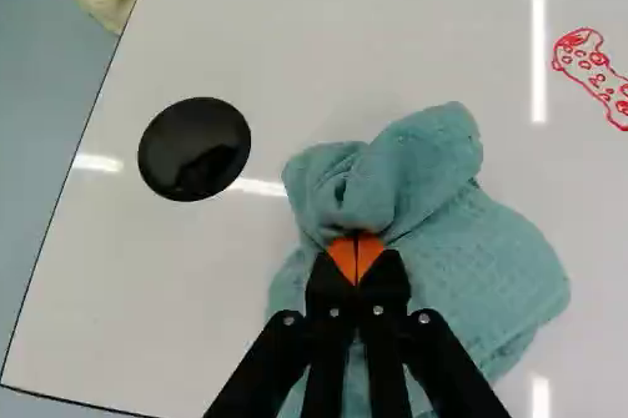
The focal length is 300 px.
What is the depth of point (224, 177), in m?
0.229
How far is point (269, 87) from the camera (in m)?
0.249
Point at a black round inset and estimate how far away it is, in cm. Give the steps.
Location: (195, 146)
Edges: (141, 175), (246, 123)
Span in the image = √((246 − 141)² + (175 − 123)²) = 117 px
Actual span ≈ 9.0 cm
Distance = focal length × actual span ÷ span in the image = 300 × 9.0 ÷ 117 = 23.1 cm
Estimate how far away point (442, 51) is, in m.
0.256
